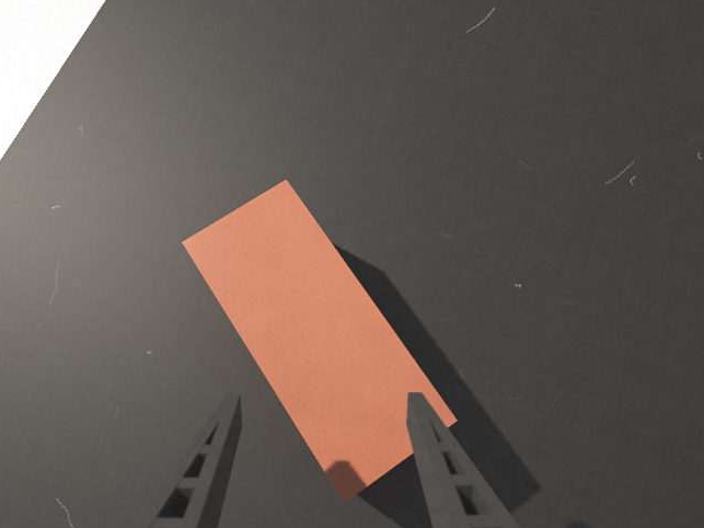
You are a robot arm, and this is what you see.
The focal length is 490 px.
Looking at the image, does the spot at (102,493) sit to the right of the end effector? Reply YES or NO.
NO
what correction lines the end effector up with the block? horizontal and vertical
left: 0.3 cm / up: 0.5 cm
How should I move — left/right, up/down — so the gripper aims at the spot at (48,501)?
left: 10.7 cm / down: 6.7 cm
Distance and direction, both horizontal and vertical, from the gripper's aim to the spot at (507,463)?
right: 7.2 cm / down: 5.5 cm
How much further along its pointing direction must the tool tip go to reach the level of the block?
3.6 cm
